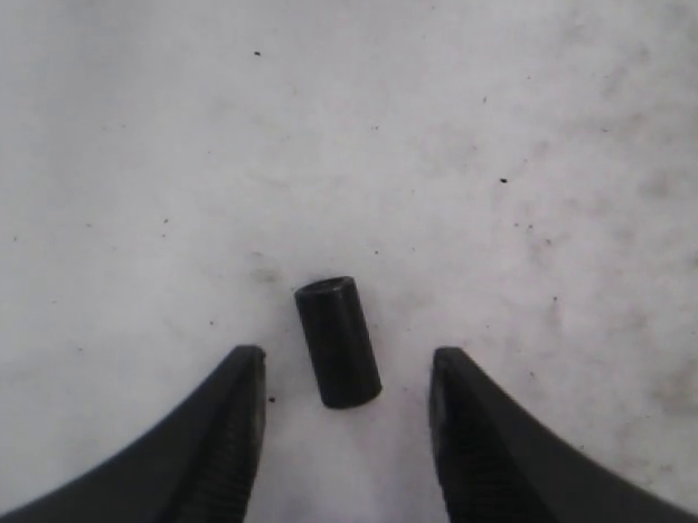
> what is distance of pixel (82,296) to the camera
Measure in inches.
Estimated at 6.5 inches.
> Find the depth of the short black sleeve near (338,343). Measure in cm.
15.4 centimeters from the camera.
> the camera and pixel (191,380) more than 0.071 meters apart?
yep
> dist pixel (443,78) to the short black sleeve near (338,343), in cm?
Estimated: 8.4 centimeters.
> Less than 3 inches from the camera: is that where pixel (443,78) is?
nope
